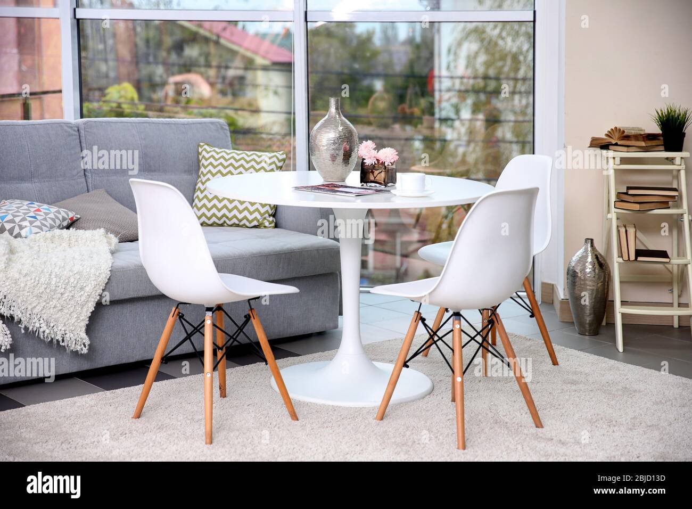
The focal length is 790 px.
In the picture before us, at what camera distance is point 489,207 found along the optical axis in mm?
2328

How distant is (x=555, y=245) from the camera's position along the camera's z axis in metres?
4.52

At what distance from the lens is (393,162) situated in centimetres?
297

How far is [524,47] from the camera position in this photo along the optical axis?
4590mm

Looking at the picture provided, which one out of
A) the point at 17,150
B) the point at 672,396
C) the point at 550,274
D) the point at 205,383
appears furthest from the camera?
the point at 550,274

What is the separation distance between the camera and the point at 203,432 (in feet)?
8.23

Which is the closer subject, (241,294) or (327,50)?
(241,294)

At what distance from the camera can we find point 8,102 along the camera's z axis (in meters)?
4.55

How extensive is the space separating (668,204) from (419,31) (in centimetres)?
177

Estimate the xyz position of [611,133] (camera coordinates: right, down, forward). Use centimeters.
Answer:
(127, -58, 376)

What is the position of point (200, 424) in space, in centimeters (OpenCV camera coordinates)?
(-48, 56, 259)

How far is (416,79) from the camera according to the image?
4652 millimetres

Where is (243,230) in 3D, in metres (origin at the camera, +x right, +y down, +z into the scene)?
(-0.51, -0.12, 3.90)

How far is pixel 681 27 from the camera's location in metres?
3.89

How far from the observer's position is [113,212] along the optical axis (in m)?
3.67

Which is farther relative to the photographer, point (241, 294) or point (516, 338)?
point (516, 338)

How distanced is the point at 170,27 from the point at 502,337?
9.91ft

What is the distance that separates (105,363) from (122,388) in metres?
0.24

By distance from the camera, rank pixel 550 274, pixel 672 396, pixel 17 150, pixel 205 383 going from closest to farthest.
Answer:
pixel 205 383
pixel 672 396
pixel 17 150
pixel 550 274

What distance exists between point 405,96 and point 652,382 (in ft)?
7.62

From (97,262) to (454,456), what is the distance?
1581mm

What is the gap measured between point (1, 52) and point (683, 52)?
3.69 metres
